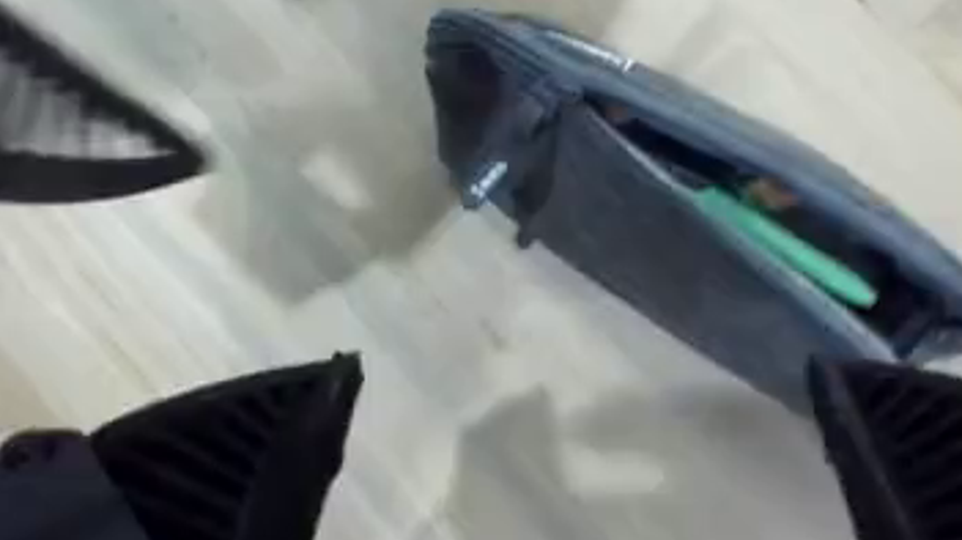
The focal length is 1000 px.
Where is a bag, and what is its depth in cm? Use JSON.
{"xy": [667, 193], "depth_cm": 33.6}
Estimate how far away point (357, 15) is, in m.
0.442
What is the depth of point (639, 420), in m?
0.425
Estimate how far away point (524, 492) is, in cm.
42.6
